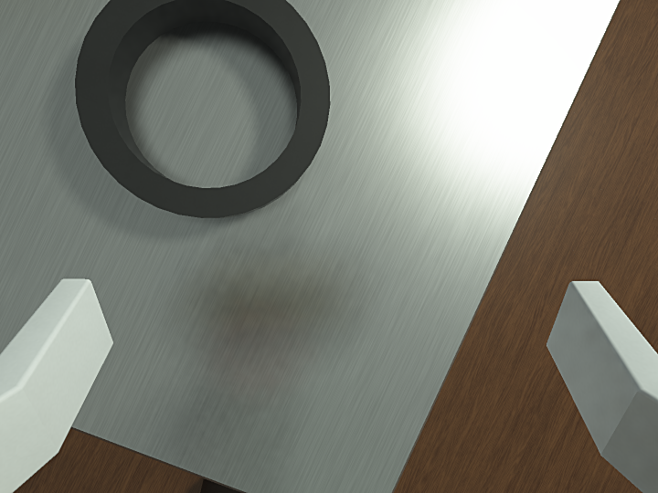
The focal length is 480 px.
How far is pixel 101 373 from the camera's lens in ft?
0.71

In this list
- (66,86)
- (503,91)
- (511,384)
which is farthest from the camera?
(511,384)

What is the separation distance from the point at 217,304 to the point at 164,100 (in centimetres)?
9.5

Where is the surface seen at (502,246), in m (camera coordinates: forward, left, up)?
(0.240, -0.086, 0.000)

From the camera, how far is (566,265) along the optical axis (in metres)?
1.14

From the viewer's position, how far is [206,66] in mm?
217

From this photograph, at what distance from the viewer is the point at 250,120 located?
22.0 centimetres

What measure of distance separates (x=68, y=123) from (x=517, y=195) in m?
0.21

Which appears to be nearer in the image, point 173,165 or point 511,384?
point 173,165

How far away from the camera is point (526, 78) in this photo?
237 millimetres

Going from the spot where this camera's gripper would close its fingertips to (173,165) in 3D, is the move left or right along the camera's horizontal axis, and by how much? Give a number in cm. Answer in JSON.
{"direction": "left", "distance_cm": 7.0}

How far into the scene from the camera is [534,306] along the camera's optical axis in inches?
44.56

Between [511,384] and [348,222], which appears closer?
[348,222]

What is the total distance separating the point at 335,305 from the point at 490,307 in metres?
0.97

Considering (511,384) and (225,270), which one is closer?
(225,270)

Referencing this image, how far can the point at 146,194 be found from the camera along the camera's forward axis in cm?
19.3

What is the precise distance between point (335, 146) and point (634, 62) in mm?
1219

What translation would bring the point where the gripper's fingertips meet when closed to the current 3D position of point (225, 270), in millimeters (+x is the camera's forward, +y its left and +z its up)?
(108, 48, 5)

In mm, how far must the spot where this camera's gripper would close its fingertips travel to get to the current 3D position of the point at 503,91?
174

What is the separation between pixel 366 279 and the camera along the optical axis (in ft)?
0.76

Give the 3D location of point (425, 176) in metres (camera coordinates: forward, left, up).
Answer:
(0.233, -0.047, 0.034)

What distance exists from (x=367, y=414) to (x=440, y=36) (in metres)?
0.19

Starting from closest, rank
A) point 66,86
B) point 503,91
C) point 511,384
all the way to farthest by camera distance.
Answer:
point 66,86, point 503,91, point 511,384

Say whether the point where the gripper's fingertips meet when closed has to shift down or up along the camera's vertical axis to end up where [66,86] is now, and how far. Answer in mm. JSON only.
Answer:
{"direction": "up", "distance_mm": 86}

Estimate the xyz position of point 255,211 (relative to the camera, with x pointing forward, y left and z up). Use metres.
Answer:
(0.223, 0.034, 0.016)

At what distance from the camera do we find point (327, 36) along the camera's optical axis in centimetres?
22.3

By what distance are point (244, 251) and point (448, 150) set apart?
10.9cm
